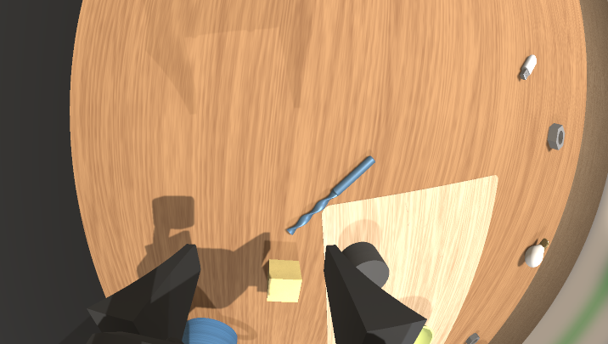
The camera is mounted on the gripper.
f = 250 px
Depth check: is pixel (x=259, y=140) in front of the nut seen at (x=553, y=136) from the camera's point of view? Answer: Yep
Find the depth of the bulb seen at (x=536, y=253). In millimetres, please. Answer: 257 millimetres
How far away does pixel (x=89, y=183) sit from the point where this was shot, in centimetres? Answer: 17.2 centimetres
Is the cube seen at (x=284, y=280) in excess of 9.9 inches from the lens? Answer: Nope
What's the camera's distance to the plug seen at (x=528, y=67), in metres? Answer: 0.184 metres
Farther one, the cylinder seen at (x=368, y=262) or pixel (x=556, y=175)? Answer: Pixel (x=556, y=175)
